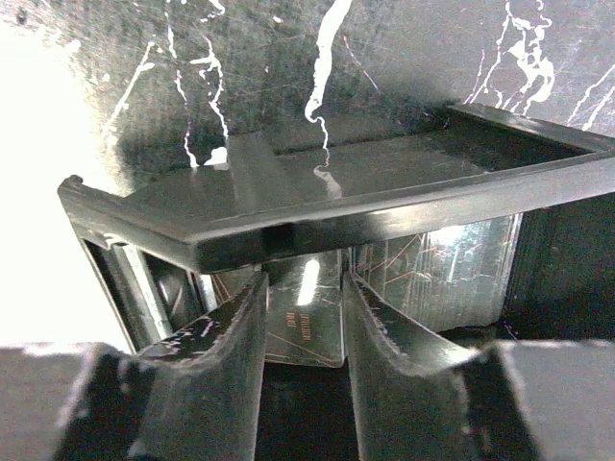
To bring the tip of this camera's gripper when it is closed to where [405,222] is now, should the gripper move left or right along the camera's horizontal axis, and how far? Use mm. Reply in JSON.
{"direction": "right", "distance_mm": 21}

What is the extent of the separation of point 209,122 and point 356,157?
0.055 metres

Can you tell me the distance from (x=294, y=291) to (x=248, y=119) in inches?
2.71

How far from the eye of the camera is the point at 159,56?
0.405ft

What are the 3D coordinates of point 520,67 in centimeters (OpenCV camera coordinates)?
(8.8, -7.1, 15.7)

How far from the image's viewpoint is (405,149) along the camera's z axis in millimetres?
134

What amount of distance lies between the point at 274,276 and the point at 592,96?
0.168m

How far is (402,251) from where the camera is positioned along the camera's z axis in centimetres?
17.3

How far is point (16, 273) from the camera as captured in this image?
14.4cm

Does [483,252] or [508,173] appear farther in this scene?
[483,252]

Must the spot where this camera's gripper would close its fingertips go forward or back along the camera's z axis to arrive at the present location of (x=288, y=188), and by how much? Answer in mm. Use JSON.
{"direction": "back", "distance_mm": 53}

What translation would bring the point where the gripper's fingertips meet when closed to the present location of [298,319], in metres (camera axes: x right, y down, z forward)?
(-0.004, 0.016, 0.009)

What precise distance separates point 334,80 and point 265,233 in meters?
0.091

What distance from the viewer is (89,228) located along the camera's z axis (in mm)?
92

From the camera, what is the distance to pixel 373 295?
0.115 m

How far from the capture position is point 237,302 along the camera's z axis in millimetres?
109

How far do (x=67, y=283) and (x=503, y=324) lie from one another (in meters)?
0.211

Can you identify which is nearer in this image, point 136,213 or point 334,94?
point 136,213

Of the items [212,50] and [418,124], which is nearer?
[212,50]

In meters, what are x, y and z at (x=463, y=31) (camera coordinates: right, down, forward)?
(0.059, -0.079, 0.144)

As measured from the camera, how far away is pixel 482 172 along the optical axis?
0.101 meters

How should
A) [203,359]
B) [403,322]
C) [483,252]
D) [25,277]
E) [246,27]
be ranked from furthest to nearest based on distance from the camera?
[483,252], [25,277], [246,27], [403,322], [203,359]

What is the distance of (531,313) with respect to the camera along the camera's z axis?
18.4cm

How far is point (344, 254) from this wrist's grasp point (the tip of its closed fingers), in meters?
0.019

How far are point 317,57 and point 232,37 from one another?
3.1 centimetres

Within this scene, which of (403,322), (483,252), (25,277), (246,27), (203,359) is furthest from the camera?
(483,252)

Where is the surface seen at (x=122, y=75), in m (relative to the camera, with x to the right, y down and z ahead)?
(-0.062, -0.053, 0.123)
